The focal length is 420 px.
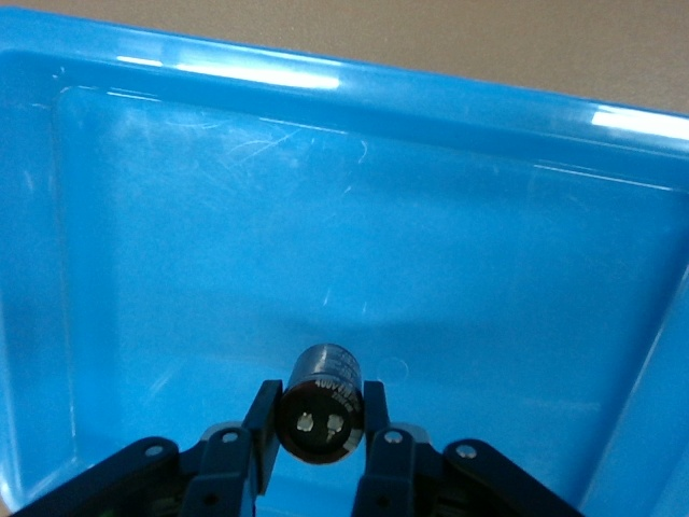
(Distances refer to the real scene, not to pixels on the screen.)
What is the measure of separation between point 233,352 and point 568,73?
0.644 feet

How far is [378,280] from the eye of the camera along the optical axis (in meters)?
0.194

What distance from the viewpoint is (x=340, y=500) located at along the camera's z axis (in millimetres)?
237

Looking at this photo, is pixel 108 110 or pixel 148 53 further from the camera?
pixel 108 110

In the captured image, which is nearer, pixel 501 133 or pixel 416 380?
pixel 501 133

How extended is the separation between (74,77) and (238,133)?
7.1 centimetres

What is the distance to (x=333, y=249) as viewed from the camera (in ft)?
0.630

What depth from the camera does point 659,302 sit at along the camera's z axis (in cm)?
18.4

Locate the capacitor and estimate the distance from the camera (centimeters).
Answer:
(320, 403), 13.7 centimeters

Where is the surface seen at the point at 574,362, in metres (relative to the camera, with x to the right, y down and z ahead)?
(0.108, 0.047, 0.197)

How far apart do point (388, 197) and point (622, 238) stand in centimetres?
10.2

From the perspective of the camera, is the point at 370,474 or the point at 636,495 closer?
the point at 370,474

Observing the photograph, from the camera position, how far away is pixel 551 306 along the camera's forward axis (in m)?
0.190

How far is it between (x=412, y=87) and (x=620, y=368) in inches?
6.41

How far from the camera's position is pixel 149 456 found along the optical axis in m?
0.107

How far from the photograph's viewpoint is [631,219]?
17.5cm

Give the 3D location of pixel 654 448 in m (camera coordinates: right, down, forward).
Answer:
(0.139, 0.084, 0.187)

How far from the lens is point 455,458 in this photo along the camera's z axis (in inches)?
4.23
